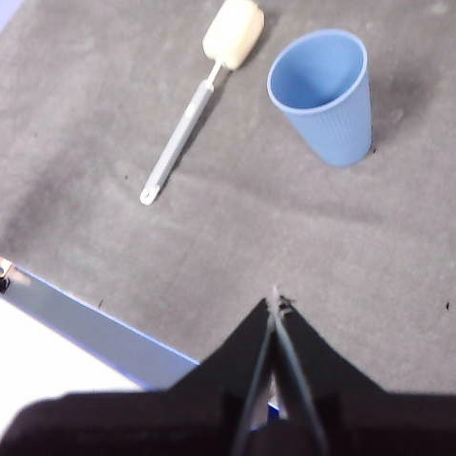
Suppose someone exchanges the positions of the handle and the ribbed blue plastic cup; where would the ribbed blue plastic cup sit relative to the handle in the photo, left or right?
left

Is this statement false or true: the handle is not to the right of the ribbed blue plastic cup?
true

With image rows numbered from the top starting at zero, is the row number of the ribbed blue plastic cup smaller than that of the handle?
yes

